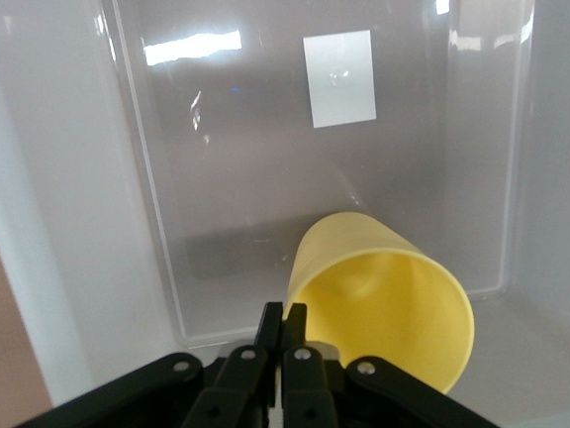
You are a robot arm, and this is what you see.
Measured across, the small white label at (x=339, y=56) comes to 3.4 cm.
